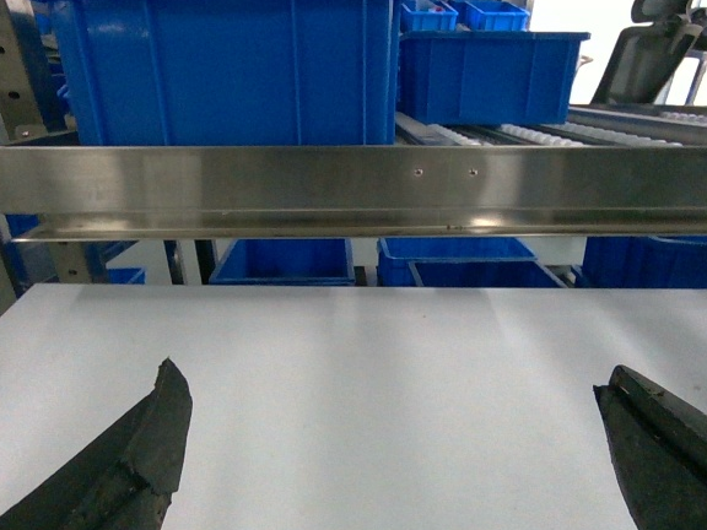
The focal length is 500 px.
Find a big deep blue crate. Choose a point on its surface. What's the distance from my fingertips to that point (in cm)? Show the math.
Where the fingertips would meet: pixel (401, 389), depth ≈ 10.0 cm
Big deep blue crate: pixel (198, 60), depth ≈ 47.8 cm
Ahead = object depth - fingertip depth = 47.8 - 10.0 = 37.8 cm
Right of the fingertips ≈ -16.4 cm
Down from the fingertips ≈ -23.4 cm
Distance = √(ahead² + right² + down²) = √(37.8² + (-16.4)² + (-23.4)²) = 47.4 cm
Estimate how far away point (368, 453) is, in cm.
39.8
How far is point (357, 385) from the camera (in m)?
0.468
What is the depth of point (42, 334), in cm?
53.3
